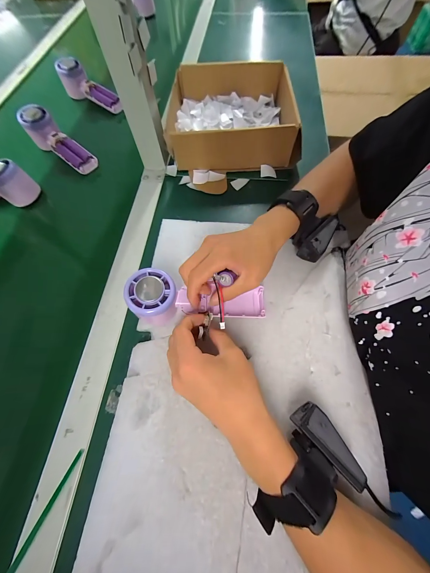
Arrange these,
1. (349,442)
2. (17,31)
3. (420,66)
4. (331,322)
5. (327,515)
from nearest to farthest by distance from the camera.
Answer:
(327,515), (349,442), (331,322), (420,66), (17,31)

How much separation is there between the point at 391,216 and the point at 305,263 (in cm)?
11.3

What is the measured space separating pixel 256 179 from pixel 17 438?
653 millimetres

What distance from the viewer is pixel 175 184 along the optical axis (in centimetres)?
39.8

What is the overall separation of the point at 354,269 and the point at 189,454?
267mm

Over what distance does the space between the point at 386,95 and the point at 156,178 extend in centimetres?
69.2

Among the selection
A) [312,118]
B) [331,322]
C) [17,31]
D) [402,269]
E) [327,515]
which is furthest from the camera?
[17,31]

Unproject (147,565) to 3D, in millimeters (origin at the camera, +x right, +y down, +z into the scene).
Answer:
(-59, 245, 197)

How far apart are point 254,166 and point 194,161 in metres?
0.107

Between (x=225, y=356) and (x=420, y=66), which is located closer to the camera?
(x=225, y=356)

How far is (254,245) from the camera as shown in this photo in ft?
0.846

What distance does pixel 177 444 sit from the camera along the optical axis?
9.25 inches

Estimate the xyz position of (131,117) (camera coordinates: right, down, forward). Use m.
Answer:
(-0.124, -0.252, 0.335)

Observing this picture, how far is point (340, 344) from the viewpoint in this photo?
0.265m

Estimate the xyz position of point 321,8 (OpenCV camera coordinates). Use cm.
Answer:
(49.5, -129.3, 104.2)

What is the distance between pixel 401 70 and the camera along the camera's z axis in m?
0.637

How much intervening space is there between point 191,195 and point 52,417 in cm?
53.7

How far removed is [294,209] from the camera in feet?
0.923

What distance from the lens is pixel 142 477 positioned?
0.732 feet

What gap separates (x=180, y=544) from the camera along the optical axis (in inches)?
7.96

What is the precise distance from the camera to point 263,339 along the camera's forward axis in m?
0.278

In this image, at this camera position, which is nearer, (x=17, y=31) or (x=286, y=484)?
(x=286, y=484)

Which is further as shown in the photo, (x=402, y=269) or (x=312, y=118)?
(x=312, y=118)
